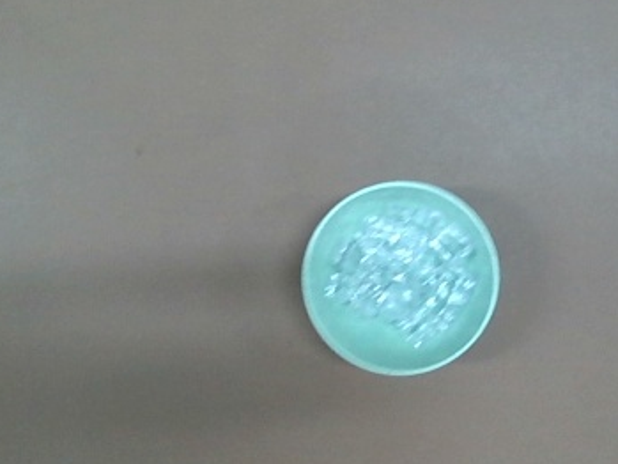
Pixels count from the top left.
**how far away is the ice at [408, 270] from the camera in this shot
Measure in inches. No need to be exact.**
roughly 19 inches

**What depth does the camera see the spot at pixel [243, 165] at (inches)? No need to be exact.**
roughly 21 inches

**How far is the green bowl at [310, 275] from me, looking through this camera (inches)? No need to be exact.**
roughly 19 inches

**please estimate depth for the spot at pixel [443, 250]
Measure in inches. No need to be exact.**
roughly 19 inches

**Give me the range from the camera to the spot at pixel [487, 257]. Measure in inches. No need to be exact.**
roughly 18 inches

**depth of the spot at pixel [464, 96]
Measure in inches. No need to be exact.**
roughly 20 inches

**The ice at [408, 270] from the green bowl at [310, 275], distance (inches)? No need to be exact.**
roughly 3 inches

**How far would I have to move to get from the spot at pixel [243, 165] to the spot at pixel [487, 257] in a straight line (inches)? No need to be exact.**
roughly 8 inches

